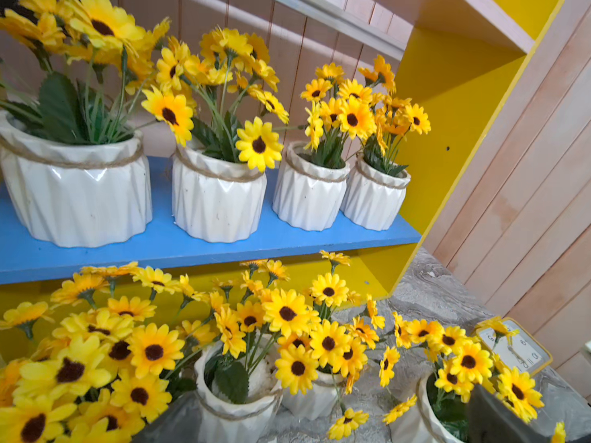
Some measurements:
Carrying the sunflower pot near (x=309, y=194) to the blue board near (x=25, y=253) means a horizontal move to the left in the frame.
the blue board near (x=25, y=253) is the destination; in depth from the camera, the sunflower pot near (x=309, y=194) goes closer
